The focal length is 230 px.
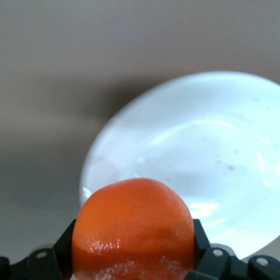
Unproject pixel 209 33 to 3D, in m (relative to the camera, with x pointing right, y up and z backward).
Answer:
(0.056, 0.085, -0.178)

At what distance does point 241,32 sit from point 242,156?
117 mm

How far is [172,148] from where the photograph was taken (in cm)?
21.5

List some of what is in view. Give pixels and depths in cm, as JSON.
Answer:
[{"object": "plate", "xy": [224, 152], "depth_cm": 22.2}, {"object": "orange", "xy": [135, 227], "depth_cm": 11.4}]

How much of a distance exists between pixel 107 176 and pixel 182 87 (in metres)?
0.102

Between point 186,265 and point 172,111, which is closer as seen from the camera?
point 186,265

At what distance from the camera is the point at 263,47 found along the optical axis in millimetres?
185

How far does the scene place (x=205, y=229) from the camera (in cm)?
26.2

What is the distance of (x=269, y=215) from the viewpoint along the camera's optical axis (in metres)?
0.251

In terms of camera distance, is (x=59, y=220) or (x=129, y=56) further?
(x=59, y=220)

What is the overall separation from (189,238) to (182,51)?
14.0 centimetres

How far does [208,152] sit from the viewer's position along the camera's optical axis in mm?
221

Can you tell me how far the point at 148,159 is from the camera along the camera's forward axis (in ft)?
0.708

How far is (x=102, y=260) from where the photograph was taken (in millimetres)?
111

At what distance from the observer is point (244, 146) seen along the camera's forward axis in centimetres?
22.2

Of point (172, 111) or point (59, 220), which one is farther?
point (59, 220)

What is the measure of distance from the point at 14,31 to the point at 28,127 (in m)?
0.075

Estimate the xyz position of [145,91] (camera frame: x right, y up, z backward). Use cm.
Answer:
(0.5, 4.2, -19.4)
